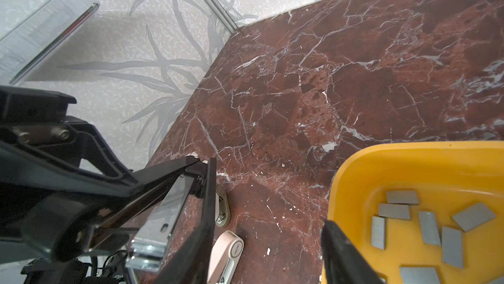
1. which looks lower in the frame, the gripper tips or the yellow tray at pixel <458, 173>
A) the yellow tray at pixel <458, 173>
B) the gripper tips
B) the gripper tips
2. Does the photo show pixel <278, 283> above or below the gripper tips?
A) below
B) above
A) below
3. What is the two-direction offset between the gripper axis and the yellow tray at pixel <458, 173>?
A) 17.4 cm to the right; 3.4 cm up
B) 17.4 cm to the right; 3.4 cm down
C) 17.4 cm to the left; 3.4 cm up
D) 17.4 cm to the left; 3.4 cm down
B) 17.4 cm to the right; 3.4 cm down
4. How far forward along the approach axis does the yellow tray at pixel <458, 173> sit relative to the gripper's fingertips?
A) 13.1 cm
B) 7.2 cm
B) 7.2 cm
